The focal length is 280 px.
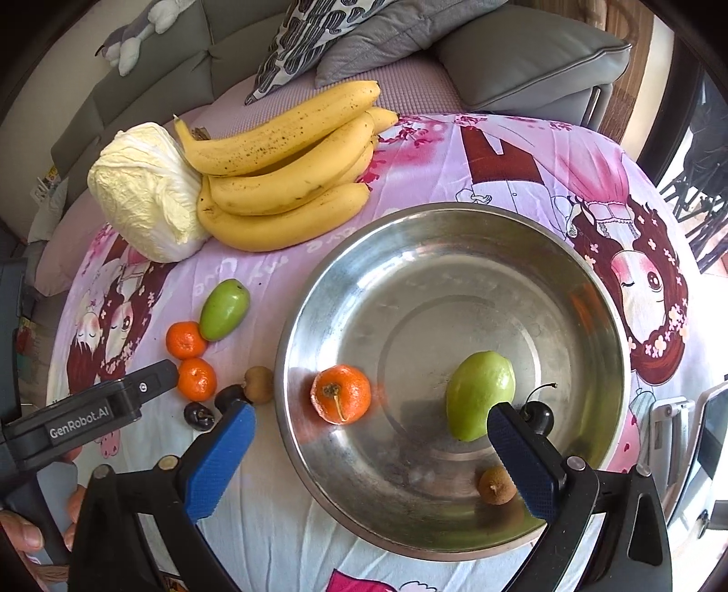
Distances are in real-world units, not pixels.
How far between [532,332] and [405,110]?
368 millimetres

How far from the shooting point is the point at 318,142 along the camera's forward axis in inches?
8.43

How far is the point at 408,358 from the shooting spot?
19.6 centimetres

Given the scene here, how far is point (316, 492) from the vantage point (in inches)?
5.63

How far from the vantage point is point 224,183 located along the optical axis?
0.212m

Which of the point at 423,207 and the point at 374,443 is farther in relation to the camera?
the point at 423,207

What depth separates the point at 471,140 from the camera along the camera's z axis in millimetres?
269

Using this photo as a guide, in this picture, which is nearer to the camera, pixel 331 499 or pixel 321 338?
pixel 331 499

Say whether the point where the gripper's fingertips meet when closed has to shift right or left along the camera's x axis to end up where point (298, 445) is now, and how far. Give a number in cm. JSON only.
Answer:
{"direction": "left", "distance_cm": 4.5}

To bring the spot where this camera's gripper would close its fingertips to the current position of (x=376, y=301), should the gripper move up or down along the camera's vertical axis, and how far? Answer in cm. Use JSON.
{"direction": "up", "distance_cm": 5.1}

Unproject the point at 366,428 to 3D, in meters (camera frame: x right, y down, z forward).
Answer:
(-0.002, 0.074, 0.182)

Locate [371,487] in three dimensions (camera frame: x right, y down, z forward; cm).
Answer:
(0.1, 11.1, 16.2)

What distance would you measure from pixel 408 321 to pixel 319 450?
0.111m

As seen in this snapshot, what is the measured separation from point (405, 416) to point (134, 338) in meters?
0.331

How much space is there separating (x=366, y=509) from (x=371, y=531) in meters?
0.017

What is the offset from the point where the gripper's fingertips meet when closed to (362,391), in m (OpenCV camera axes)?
(-0.005, 0.007, 0.041)

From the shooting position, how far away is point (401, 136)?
0.969 ft

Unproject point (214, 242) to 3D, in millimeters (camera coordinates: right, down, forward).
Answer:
(-178, -90, 279)

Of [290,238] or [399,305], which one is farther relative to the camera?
[290,238]

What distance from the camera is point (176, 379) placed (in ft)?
0.628

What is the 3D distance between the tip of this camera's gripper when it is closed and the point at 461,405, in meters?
0.056

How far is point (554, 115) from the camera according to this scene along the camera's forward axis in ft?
0.930

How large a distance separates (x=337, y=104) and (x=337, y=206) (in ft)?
0.313

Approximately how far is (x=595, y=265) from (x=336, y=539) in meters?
0.299

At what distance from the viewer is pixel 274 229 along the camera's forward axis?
0.785 ft
